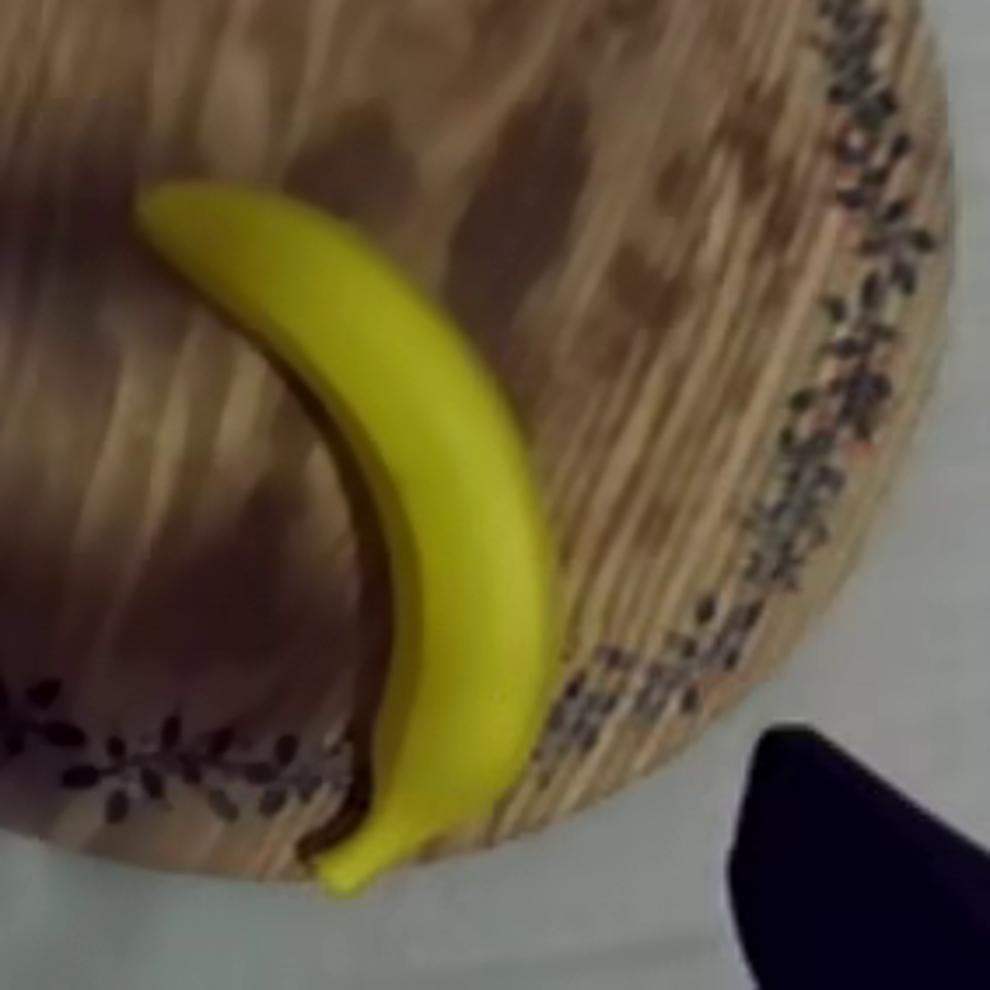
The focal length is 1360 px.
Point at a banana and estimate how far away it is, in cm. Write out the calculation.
Location: (281, 267)
Edges: (299, 205), (463, 823)
Size in the image = √((463 − 299)² + (823 − 205)²) = 639 px
True size ≈ 14.0 cm
Distance = focal length × true size / size in the image = 1360 × 14.0 / 639 = 29.8 cm
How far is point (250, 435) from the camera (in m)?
0.304
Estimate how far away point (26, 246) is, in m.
0.306
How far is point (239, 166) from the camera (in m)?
0.305
